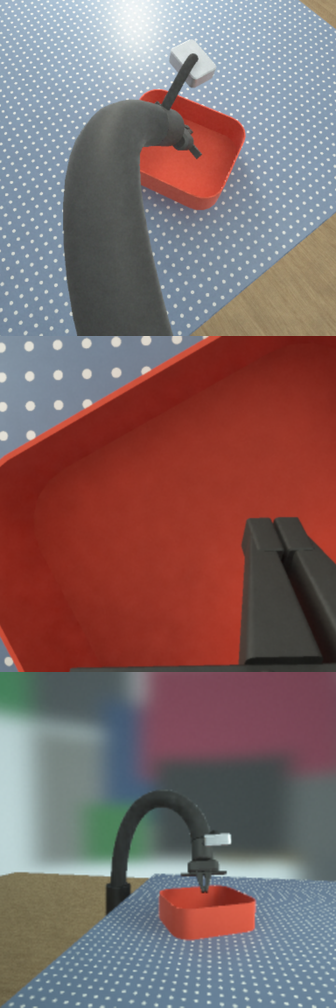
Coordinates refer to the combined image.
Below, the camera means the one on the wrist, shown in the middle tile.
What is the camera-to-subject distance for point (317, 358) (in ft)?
0.601

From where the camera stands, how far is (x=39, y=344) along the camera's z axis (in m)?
0.192

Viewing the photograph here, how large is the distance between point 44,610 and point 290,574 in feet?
0.405

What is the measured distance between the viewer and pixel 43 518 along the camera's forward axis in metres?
0.194

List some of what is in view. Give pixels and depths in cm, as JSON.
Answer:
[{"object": "bin", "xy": [183, 483], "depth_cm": 18.9}]

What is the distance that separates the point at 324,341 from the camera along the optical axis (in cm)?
17.8

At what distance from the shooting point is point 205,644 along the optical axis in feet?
0.633

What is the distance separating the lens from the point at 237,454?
0.614 ft

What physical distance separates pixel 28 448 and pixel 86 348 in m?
0.092

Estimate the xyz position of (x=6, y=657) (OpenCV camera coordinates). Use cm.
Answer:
(-10.0, 9.5, 20.2)

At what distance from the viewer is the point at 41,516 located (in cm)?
19.4

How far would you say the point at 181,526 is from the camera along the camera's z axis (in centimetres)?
19.0

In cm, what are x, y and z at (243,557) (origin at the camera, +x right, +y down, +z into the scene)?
(4.2, 3.0, 19.0)

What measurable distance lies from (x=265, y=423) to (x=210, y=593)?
0.325 ft

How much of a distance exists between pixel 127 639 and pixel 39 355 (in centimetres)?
17.4
